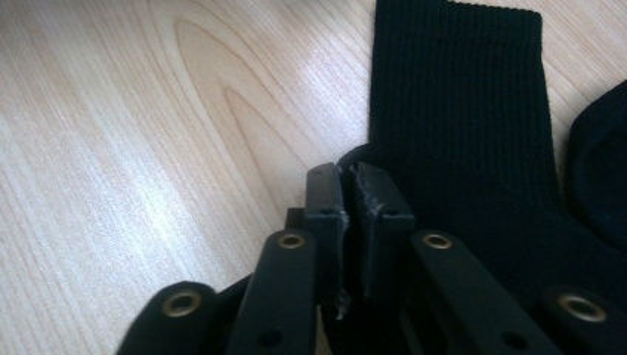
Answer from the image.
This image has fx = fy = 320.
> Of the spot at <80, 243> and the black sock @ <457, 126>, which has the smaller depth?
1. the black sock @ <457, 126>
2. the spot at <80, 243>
2
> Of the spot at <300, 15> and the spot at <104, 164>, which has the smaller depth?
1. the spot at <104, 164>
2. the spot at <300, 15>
1
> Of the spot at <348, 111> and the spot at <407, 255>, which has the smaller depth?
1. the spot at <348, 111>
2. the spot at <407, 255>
2
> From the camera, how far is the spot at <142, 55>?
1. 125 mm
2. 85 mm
1
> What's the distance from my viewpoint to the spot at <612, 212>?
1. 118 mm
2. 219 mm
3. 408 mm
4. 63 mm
1
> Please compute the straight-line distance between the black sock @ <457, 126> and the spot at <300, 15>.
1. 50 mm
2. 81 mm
2
